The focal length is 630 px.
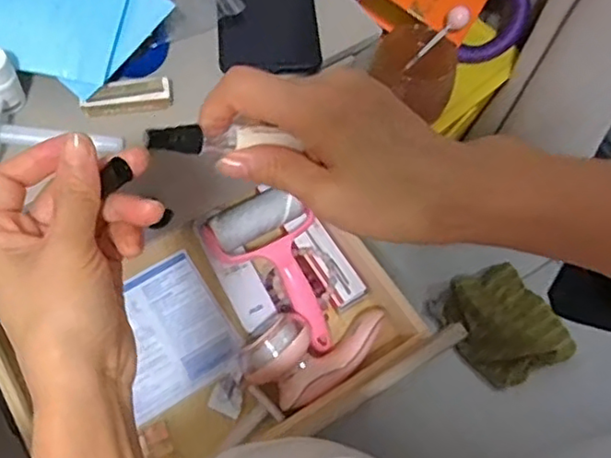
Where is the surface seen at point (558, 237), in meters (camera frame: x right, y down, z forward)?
(0.103, 0.003, 0.278)

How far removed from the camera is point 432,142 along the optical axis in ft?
0.924

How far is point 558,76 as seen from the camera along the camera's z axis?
79.3 centimetres

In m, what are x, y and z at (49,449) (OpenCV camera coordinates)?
(-0.100, 0.086, 0.239)

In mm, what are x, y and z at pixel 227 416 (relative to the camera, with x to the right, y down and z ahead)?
(-80, 187, 634)

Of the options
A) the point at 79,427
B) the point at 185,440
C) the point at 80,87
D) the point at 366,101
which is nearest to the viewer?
the point at 79,427

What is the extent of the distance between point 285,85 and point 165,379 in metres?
0.454

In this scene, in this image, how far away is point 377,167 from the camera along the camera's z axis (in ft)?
0.870

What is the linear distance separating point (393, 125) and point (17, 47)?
30.9cm

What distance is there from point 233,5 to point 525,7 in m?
0.379

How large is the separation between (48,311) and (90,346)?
2.3cm

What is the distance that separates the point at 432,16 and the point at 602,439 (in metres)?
0.736

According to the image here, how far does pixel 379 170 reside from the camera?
0.265 m

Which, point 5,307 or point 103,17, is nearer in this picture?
point 5,307

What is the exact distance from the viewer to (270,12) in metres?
0.508

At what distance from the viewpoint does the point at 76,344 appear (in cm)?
24.4

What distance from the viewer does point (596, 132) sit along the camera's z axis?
2.718ft

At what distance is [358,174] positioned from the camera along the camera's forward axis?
26.5 cm

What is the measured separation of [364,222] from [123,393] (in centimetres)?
12.7

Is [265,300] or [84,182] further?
[265,300]

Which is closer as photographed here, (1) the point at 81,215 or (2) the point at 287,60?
(1) the point at 81,215

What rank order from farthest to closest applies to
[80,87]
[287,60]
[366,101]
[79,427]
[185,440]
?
1. [185,440]
2. [287,60]
3. [80,87]
4. [366,101]
5. [79,427]

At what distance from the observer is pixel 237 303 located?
0.673 metres
